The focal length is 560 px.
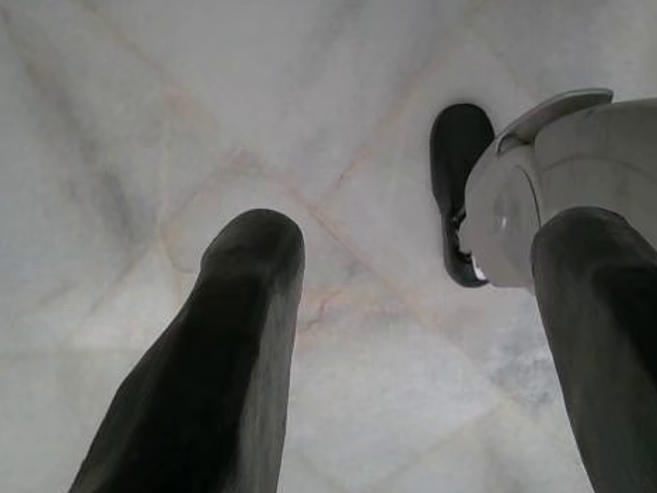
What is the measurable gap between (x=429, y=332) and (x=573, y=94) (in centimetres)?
41.2

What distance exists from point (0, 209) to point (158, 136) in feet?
0.67

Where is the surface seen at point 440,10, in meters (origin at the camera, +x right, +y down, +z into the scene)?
(0.113, -0.237, 0.548)

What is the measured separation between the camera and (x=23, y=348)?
2.275 feet

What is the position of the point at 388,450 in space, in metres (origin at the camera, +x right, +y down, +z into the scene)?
(0.072, 0.238, 0.669)

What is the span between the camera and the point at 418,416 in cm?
65.5

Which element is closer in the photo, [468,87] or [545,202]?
[545,202]

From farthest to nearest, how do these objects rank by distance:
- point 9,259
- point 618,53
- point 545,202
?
point 9,259
point 618,53
point 545,202

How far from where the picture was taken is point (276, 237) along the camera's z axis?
9.4 cm

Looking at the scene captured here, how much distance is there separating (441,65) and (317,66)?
12.8 centimetres

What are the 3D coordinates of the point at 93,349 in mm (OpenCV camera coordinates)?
(-270, 119, 683)

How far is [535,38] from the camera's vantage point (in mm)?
543

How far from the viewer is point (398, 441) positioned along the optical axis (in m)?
0.67

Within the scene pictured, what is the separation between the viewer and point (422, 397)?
649 mm

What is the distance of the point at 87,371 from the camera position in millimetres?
690

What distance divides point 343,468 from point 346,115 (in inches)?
16.14

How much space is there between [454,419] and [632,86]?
41.2cm

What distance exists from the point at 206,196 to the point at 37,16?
10.05 inches

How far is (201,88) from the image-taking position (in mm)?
597

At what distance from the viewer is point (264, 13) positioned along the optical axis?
570 millimetres

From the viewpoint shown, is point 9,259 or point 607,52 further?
point 9,259

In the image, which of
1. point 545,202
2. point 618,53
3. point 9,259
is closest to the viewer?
point 545,202
